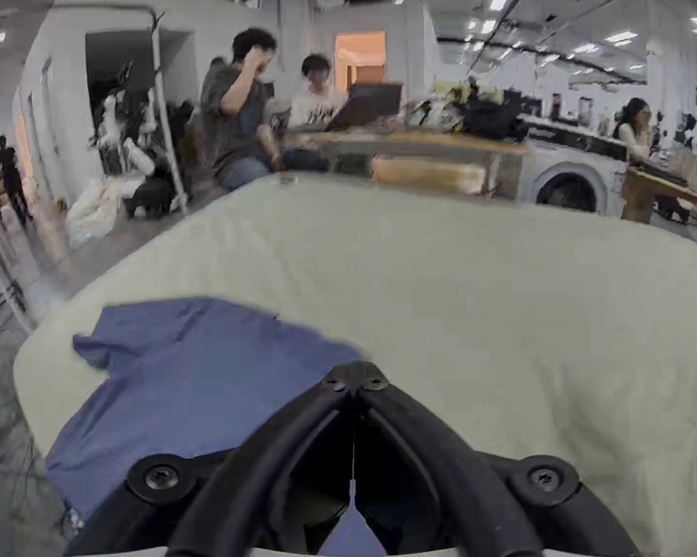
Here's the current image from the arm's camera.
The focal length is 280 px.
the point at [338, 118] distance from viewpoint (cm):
91.2
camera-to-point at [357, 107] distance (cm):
95.1
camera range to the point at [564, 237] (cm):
60.5
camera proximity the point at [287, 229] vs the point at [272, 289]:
point at [272, 289]
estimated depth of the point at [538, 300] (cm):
41.8
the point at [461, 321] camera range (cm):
39.4
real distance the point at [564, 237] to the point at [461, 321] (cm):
49.8
